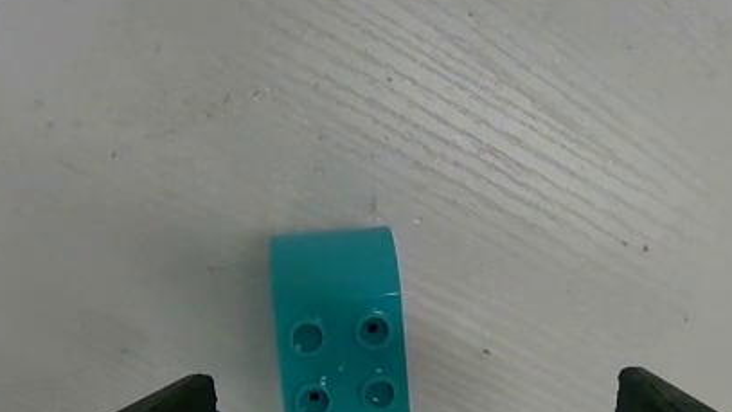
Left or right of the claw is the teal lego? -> left
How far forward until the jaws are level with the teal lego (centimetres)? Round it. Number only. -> 3
